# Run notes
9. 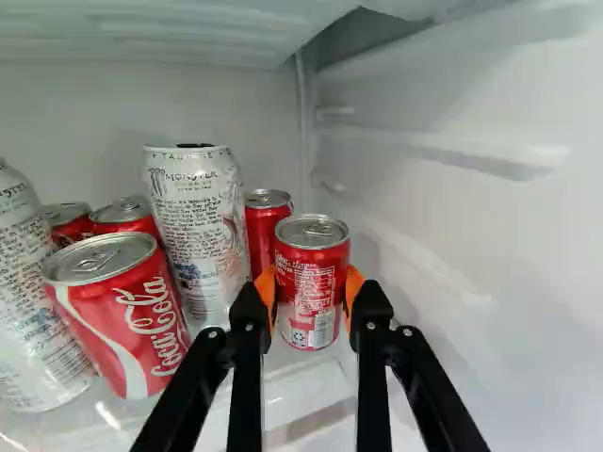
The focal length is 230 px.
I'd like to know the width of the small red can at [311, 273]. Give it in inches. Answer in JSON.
{"value_in": 2.0}
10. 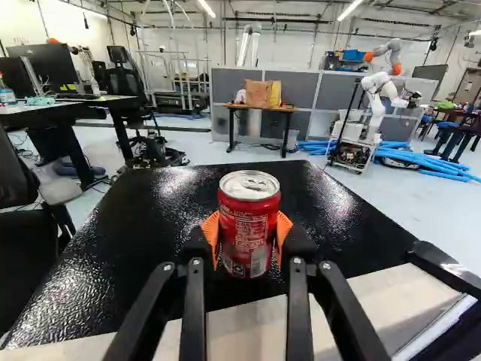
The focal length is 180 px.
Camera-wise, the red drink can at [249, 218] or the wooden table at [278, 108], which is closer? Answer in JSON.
{"value": "red drink can"}
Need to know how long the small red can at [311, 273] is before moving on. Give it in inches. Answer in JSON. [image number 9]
{"value_in": 4.3}
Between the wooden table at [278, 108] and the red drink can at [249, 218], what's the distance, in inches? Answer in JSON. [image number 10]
{"value_in": 98.7}
